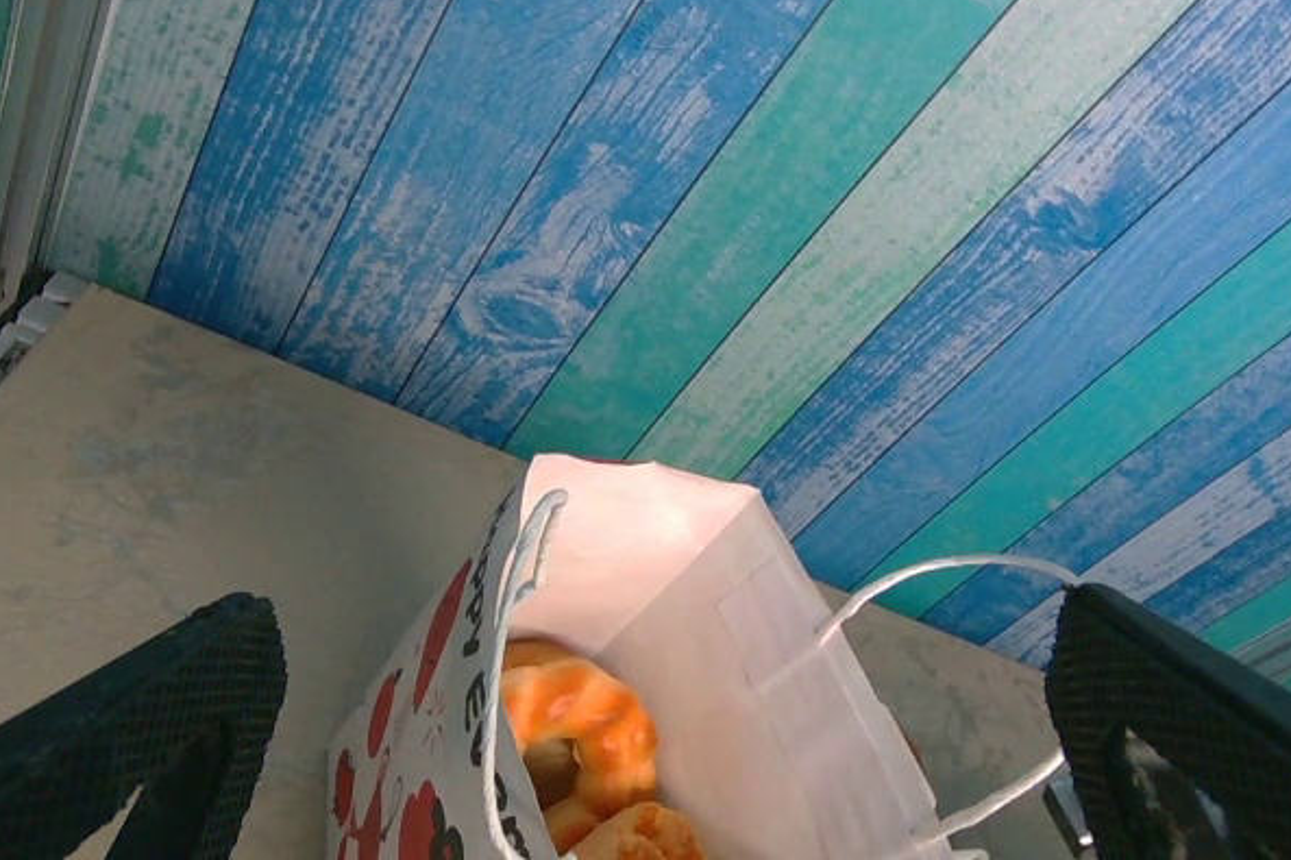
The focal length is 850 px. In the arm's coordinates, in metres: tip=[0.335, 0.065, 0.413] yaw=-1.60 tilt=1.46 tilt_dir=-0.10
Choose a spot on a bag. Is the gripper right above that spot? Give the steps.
Bag: pixel (652, 567)
Spot straight below the gripper: below the image
Gap right in the image ≈ 0.120 m
Gap up in the image ≈ 0.208 m
Image right, in the arm's axes = (cos(yaw), sin(yaw)) = (cos(-1.60), sin(-1.60)) = (-0.029, -1.000)
Image up, in the arm's axes = (-sin(yaw), cos(yaw)) = (1.000, -0.029)
Move = gap right × image right + gap up × image up = 0.120 × (-0.029, -1.000) + 0.208 × (1.000, -0.029) = (0.205, -0.126) m
Target = tip + move = (0.335, 0.065) + (0.205, -0.126) = (0.540, -0.061) m
Length of the move = √(0.205² + (-0.126)²) = 0.241 m
Lined up (within 0.02 m)? 0.241 ≥ 0.02, so no
